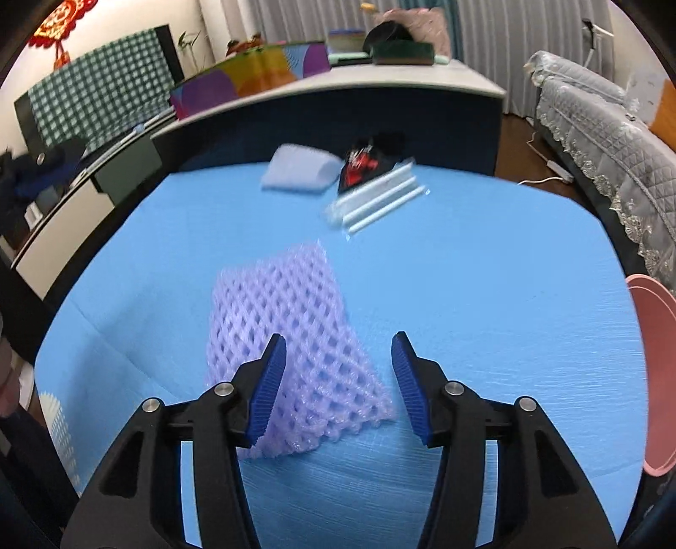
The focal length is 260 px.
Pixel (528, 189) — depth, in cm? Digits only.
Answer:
21.9
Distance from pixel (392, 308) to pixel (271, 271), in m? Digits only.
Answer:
0.091
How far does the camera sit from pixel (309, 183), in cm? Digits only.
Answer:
25.1
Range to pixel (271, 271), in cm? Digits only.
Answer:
18.7
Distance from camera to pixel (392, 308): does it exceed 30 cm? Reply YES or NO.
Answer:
NO
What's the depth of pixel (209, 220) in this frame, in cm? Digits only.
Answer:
26.5
